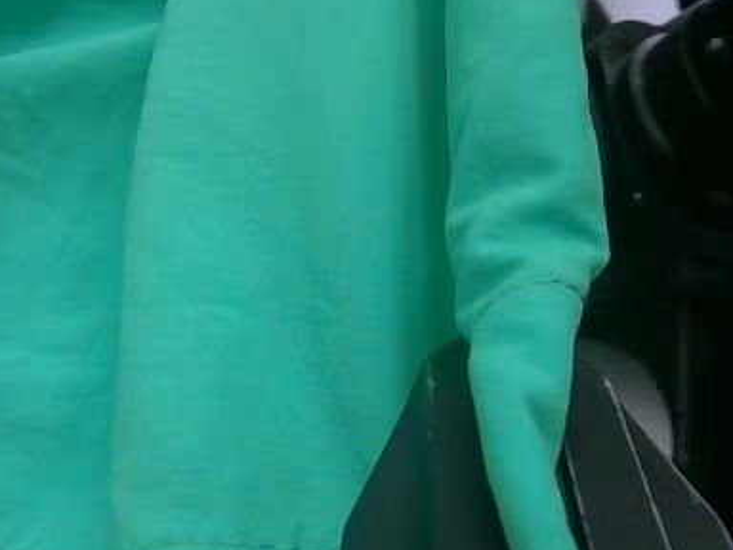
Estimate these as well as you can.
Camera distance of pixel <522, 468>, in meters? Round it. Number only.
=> 0.06
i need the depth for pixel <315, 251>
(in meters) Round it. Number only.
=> 0.11
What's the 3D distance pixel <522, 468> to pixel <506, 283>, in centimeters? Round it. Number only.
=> 2
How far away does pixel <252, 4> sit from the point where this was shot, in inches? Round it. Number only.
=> 5
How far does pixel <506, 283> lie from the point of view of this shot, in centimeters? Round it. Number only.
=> 8
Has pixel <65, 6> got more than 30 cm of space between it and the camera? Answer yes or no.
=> no
